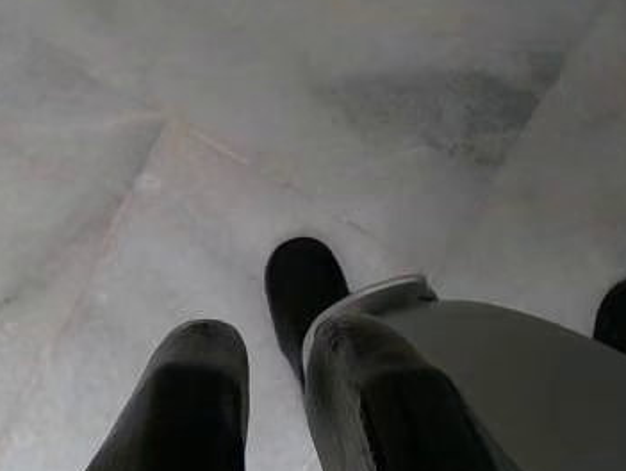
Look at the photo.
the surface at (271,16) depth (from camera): 67 cm
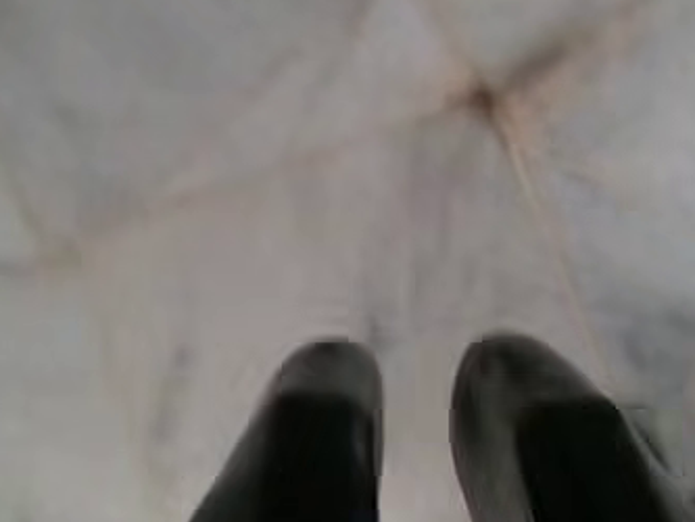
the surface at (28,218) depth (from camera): 75 cm
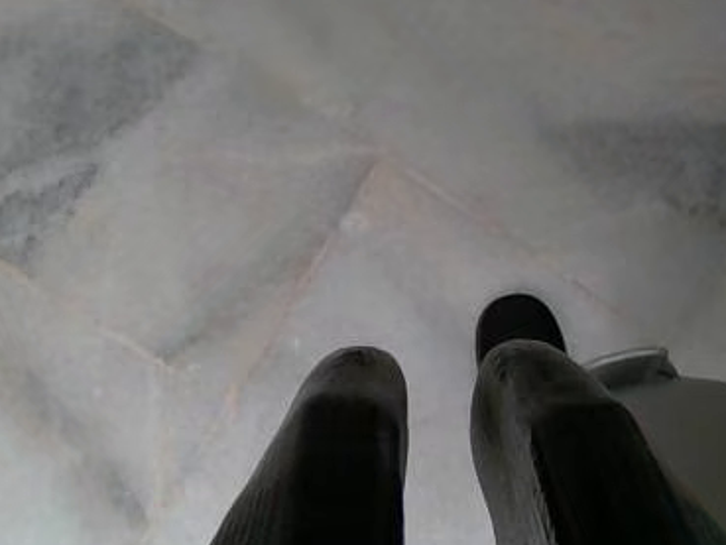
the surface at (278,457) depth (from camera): 7 cm
